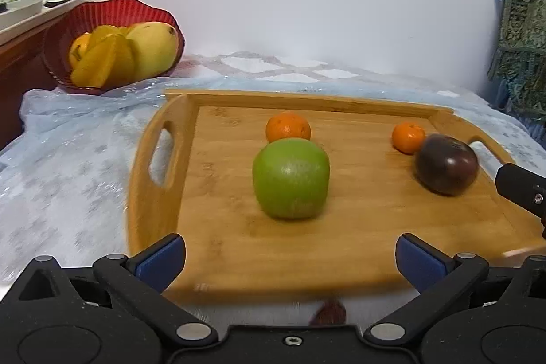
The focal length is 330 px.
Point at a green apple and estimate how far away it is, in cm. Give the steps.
Pixel: (291, 178)
Endpoints: (291, 138), (291, 220)
Span in the image = 220 - 138 = 82 px
Actual span ~ 5.9 cm
Distance = focal length * actual span / span in the image = 330 * 5.9 / 82 = 23.7 cm
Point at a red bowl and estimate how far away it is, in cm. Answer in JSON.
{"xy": [117, 14], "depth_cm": 46.1}
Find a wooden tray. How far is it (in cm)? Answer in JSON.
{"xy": [153, 196], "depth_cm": 22.1}
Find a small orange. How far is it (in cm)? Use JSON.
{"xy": [408, 137], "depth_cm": 33.3}
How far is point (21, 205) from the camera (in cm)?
22.8
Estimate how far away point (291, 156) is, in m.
0.223
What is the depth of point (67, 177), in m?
0.263
